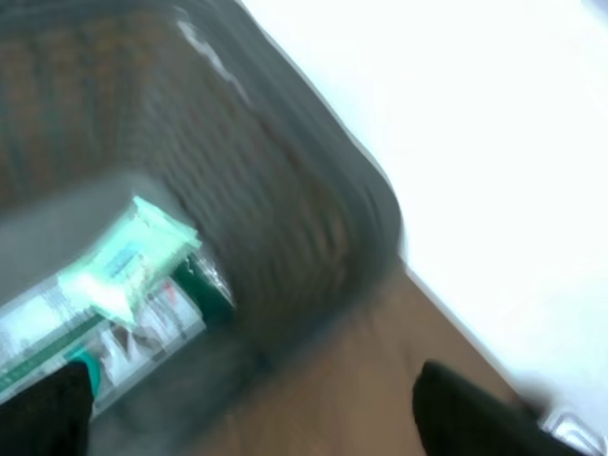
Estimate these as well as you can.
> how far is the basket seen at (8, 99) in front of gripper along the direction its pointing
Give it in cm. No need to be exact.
27 cm.
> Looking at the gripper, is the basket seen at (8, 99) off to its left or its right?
Left.
